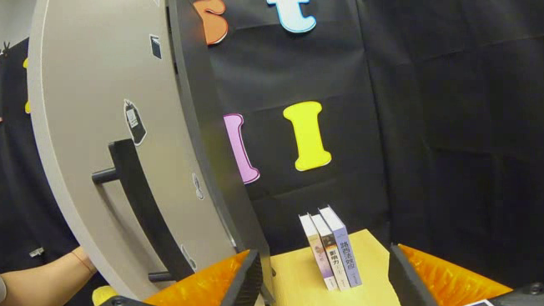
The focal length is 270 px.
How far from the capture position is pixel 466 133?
0.662 m

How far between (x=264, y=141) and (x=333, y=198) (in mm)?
419

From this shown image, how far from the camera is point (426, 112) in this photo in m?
0.826

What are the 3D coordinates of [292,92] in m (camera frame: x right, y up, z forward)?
(0.081, 0.281, 1.080)

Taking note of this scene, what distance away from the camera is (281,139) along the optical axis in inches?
43.04

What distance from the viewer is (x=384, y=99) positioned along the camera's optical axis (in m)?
1.068

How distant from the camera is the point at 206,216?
1.342 ft

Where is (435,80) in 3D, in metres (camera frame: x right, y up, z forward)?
(0.537, 0.272, 0.741)

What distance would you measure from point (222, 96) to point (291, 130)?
0.326 m

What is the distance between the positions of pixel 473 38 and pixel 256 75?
0.814 metres

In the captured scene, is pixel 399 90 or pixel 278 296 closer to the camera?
pixel 278 296

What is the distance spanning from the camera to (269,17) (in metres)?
1.034

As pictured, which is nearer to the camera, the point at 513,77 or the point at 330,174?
the point at 513,77

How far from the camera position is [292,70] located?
1.071 metres

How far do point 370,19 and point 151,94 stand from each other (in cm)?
109.9

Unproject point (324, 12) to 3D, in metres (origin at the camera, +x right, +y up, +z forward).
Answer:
(0.219, 0.734, 1.066)

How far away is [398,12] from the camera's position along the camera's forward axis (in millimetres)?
812

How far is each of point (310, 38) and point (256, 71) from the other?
0.297m

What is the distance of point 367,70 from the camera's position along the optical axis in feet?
3.669

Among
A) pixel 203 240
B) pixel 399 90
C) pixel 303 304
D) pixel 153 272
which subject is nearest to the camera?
pixel 153 272

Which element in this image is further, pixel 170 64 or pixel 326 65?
pixel 326 65

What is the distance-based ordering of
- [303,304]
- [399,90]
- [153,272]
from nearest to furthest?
[153,272], [303,304], [399,90]

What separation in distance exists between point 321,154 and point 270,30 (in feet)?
2.130
